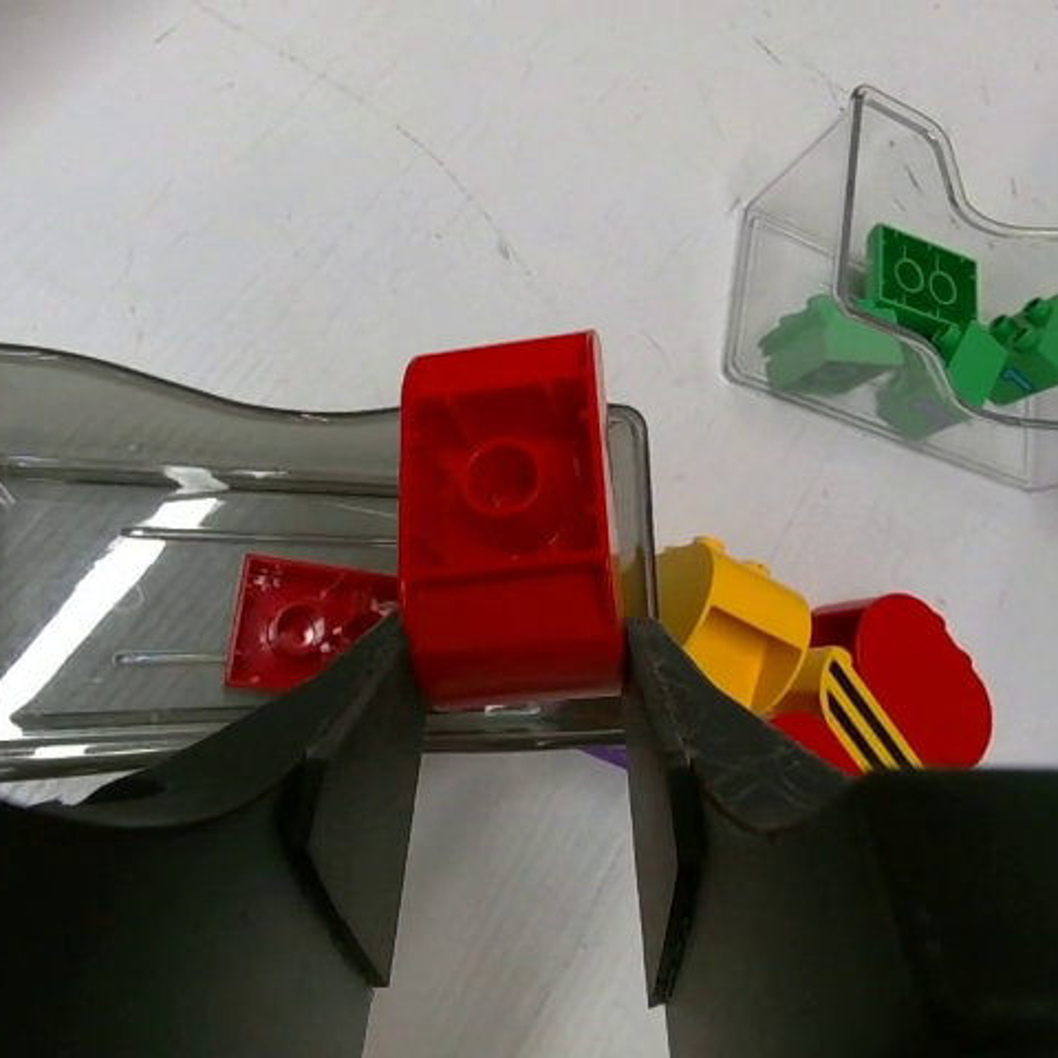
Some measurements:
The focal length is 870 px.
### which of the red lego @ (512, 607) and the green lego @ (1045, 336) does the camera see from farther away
The green lego.

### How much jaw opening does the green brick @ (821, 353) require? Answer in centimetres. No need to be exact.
I'd say 4 centimetres.

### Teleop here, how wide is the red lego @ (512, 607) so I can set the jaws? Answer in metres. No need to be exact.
Close to 0.03 metres.

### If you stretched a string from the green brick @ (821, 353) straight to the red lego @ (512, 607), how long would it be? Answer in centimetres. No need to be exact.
Roughly 20 centimetres.

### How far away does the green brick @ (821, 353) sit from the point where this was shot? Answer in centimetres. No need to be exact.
Around 28 centimetres.

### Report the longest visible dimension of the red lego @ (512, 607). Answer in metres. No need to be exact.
around 0.06 metres

